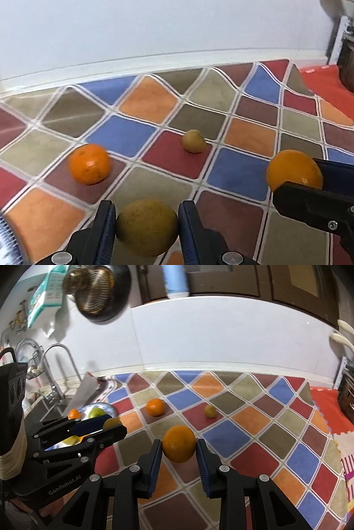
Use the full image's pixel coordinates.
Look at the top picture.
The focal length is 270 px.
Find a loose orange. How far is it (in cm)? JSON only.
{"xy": [89, 163], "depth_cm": 25.2}
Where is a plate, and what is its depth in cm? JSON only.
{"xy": [5, 232], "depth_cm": 20.0}
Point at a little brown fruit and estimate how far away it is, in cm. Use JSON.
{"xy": [194, 141], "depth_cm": 30.2}
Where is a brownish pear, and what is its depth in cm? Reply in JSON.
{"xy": [146, 227], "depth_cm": 10.9}
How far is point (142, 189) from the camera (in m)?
0.266
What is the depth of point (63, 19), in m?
0.313
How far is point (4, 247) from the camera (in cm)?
19.0
